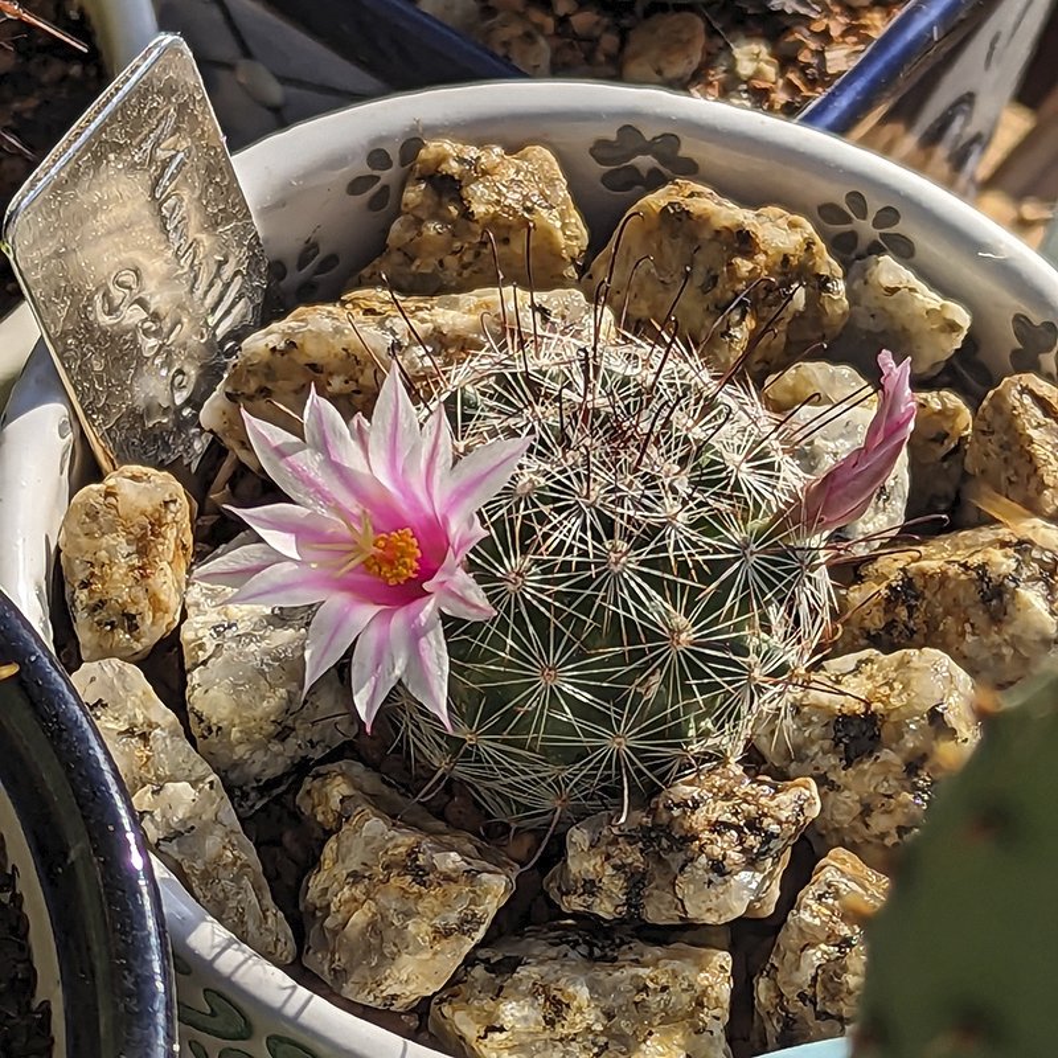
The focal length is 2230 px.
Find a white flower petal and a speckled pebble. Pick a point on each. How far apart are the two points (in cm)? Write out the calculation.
White flower petal: pixel (393, 433), depth ≈ 19.2 cm
Speckled pebble: pixel (688, 852), depth ≈ 20.7 cm
Difference across the image ≈ 4.6 cm
Depth difference = 20.7 − 19.2 = 1.5 cm
Total distance = √(difference across the image² + depth difference²) = √(4.6² + 1.5²) = 4.8 cm
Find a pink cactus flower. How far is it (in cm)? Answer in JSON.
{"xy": [369, 541], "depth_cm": 19.3}
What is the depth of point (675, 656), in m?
0.203
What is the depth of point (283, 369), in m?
0.229
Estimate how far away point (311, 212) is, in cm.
24.5
